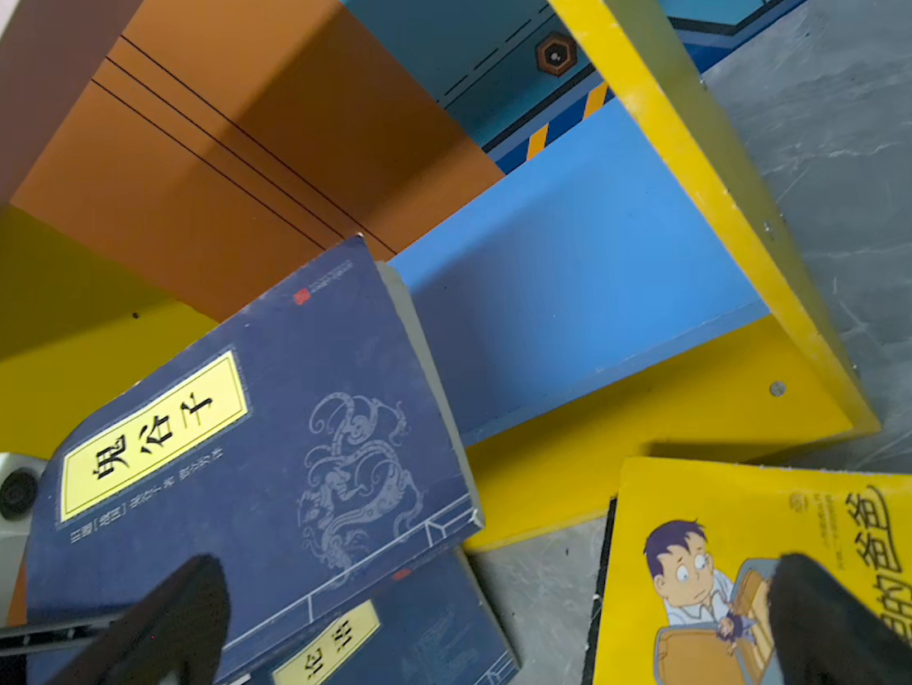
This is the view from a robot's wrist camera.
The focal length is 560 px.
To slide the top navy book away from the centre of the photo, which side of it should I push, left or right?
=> Right.
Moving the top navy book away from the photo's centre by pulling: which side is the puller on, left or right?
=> Left.
